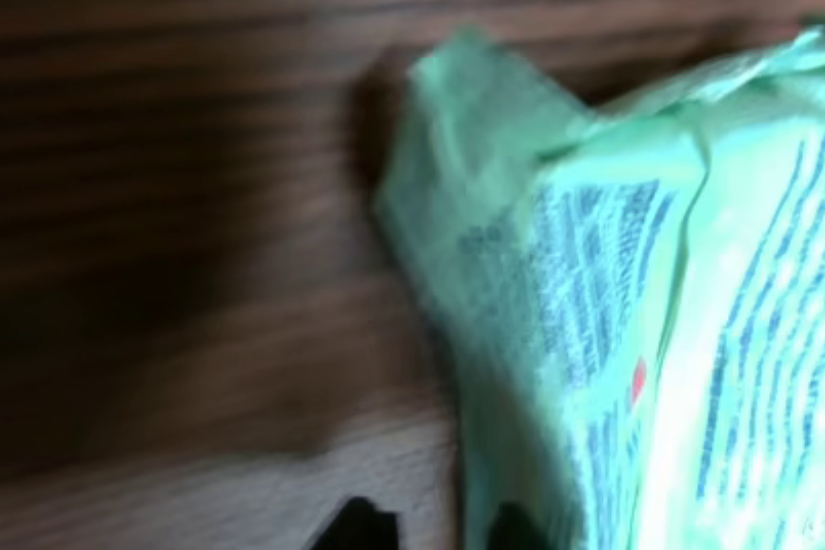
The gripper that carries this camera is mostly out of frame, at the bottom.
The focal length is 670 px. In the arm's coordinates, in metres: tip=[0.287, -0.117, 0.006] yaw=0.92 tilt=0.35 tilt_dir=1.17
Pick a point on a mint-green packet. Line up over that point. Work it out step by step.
Mint-green packet: at (663, 245)
Where the gripper would land: (392, 459)
Gap right in the picture ≈ 0.026 m
Gap up in the picture ≈ 0.043 m
Picture right, in the arm's axes = (cos(yaw), sin(yaw)) = (cos(0.92), sin(0.92)) = (0.606, 0.796)
Picture up, in the arm's axes = (-sin(yaw), cos(yaw)) = (-0.796, 0.606)
Move = gap right × picture right + gap up × picture up = 0.026 × (0.606, 0.796) + 0.043 × (-0.796, 0.606) = (-0.018, 0.047) m
New position = tip + move = (0.287, -0.117) + (-0.018, 0.047) = (0.269, -0.070) m
Distance to move = √((-0.018)² + 0.047²) = 0.050 m
Lined up to begin with (within 0.02 m)? 0.050 ≥ 0.02, so no
